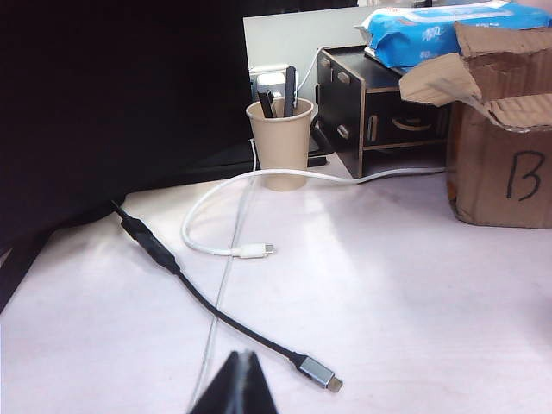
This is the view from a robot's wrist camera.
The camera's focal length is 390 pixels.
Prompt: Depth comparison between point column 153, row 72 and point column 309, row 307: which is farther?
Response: point column 153, row 72

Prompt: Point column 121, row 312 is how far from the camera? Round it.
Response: ~31 cm

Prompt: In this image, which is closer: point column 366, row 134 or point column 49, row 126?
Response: point column 49, row 126

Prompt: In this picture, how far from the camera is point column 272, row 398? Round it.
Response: ~24 cm

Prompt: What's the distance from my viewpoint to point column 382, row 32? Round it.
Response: ~43 cm

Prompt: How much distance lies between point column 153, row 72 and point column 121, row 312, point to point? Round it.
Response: ~23 cm

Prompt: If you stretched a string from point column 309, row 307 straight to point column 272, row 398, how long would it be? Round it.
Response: ~8 cm

